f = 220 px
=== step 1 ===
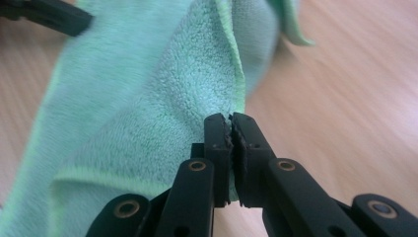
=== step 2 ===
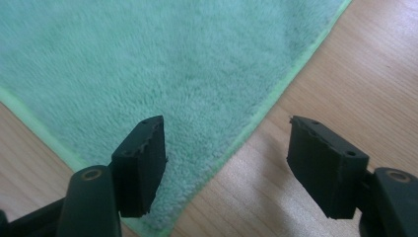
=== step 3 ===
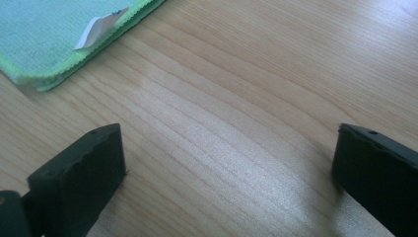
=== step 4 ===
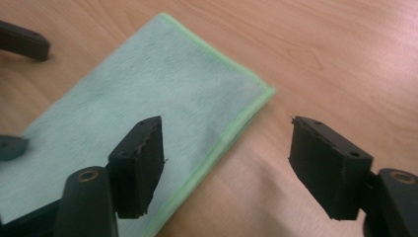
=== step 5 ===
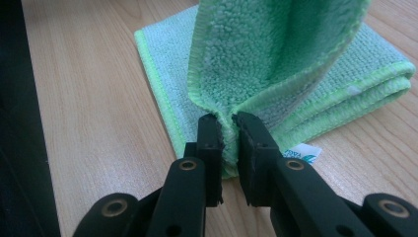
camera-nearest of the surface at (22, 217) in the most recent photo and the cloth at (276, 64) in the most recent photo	the cloth at (276, 64) in the most recent photo
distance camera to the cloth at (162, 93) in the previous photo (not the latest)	6.3 in
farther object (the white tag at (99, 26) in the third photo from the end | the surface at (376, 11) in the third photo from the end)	the surface at (376, 11) in the third photo from the end
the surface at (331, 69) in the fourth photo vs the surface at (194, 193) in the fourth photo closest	the surface at (194, 193) in the fourth photo
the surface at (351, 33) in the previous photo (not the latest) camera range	7.2 in
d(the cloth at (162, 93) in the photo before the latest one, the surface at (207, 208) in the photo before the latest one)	3.4 in
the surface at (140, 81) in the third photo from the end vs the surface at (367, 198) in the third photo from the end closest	the surface at (367, 198) in the third photo from the end
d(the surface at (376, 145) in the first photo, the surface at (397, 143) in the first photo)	0.7 in
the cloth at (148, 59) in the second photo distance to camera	4.6 in
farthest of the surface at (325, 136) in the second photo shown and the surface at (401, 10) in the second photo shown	the surface at (401, 10) in the second photo shown
